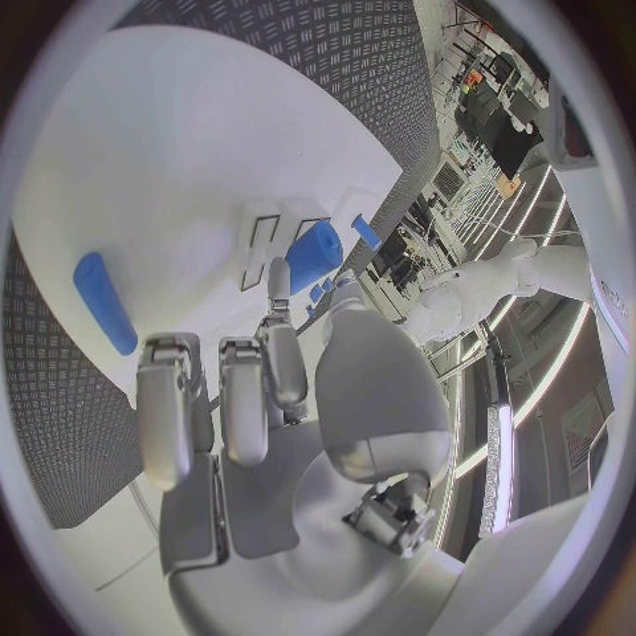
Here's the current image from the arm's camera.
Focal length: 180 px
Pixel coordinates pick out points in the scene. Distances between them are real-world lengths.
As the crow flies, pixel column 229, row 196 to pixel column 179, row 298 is 6.2 cm.
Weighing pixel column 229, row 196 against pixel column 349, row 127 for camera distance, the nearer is pixel column 229, row 196.
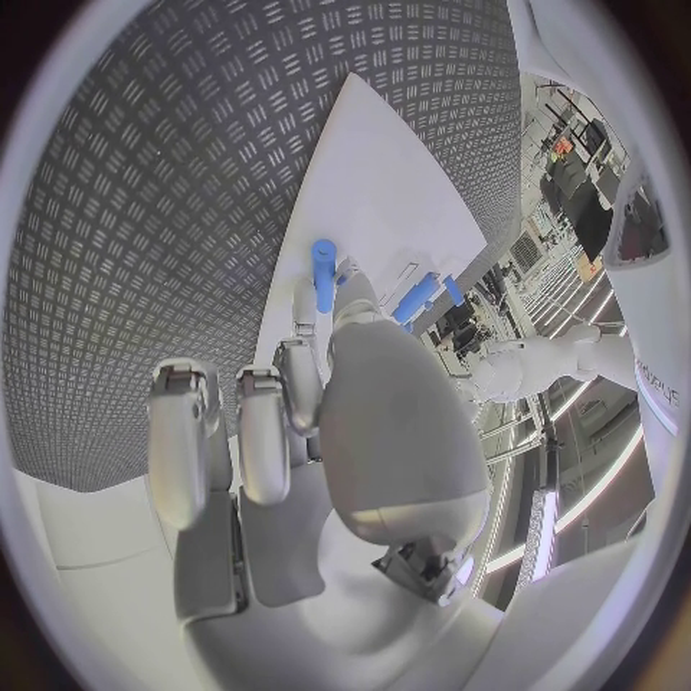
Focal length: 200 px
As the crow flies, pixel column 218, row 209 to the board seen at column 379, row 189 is 8.7 cm.
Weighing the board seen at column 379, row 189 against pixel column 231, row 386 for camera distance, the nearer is the board seen at column 379, row 189.
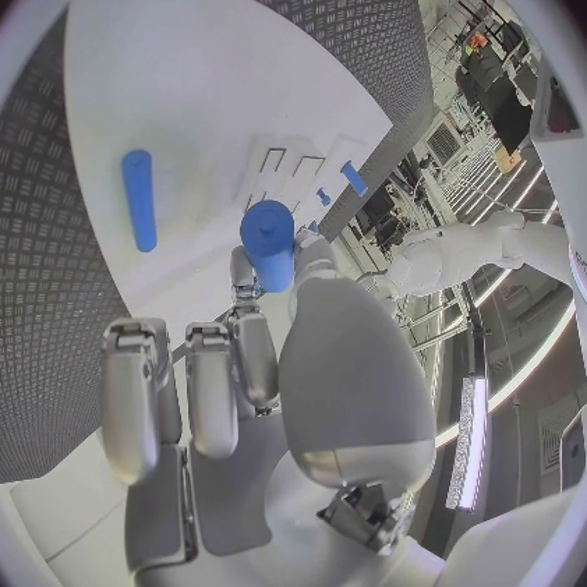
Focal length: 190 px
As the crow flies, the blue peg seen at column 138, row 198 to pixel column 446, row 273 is 45.8 cm.
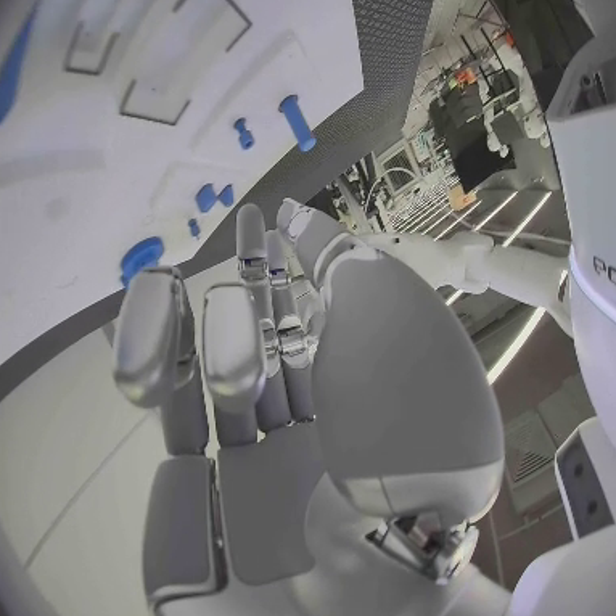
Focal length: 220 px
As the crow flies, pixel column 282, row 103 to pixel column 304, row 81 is 2.7 cm.
